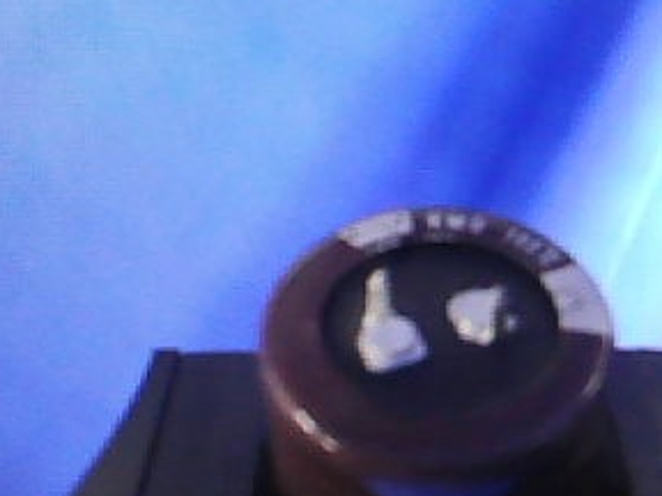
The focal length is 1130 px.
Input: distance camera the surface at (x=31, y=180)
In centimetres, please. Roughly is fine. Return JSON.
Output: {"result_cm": 30}
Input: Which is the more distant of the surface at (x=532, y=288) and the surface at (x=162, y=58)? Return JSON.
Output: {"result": "surface at (x=162, y=58)"}
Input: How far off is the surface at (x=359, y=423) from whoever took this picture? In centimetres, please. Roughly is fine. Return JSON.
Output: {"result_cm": 9}
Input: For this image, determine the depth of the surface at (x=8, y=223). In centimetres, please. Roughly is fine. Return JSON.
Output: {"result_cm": 30}
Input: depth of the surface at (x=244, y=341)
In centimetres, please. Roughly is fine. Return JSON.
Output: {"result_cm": 34}
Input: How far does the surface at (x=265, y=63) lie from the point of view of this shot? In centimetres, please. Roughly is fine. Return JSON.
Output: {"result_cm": 32}
